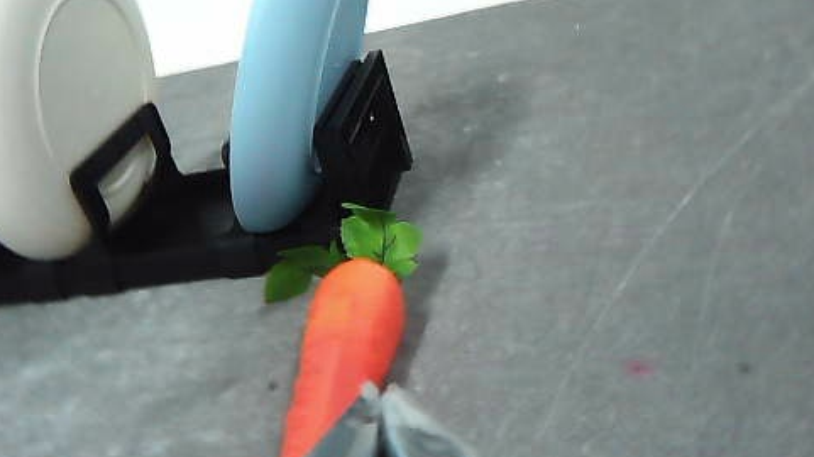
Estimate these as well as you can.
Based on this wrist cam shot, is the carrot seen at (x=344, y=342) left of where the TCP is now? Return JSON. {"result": true}
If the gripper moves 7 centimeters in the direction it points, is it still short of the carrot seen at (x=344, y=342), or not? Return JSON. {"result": true}
